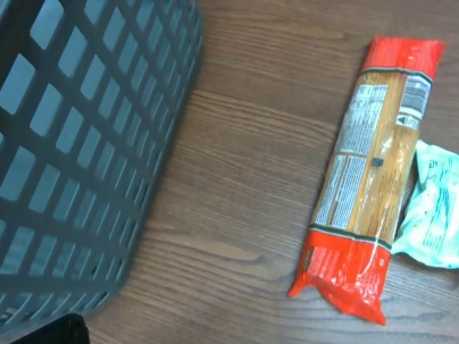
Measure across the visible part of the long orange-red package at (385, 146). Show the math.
Physical span ≈ 28.0 cm
Edges: (337, 306), (418, 40)
Span in the image = √((418 − 337)² + (306 − 40)²) = 278 px
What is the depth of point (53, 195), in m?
0.208
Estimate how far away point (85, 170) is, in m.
0.237
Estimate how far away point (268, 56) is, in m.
0.436
